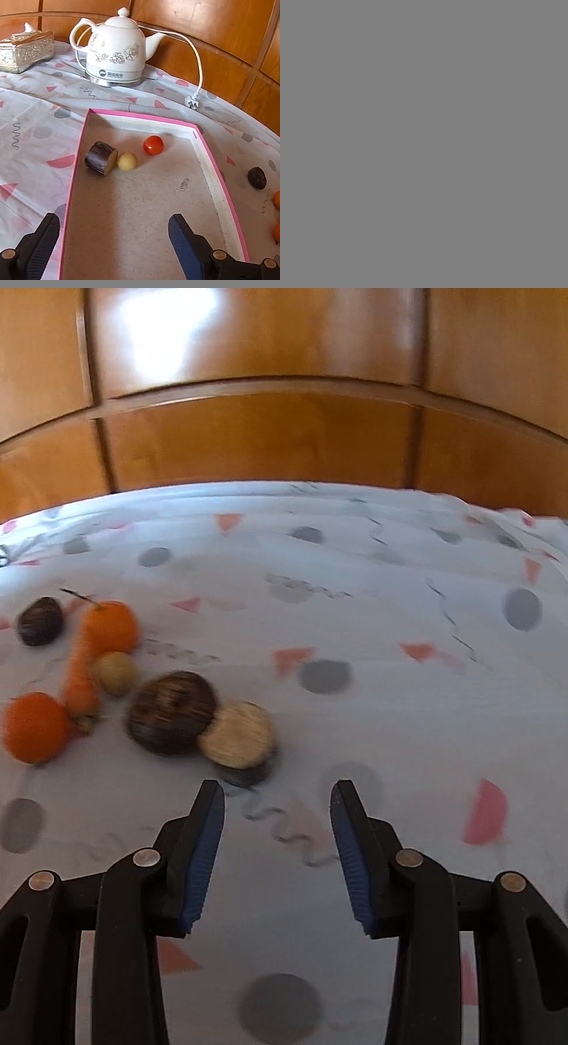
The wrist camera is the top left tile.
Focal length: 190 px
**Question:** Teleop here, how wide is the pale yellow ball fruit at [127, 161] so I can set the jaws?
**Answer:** 2.4 centimetres or so.

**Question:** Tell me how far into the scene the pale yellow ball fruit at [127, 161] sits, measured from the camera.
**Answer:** The pale yellow ball fruit at [127, 161] sits about 22.3 centimetres away.

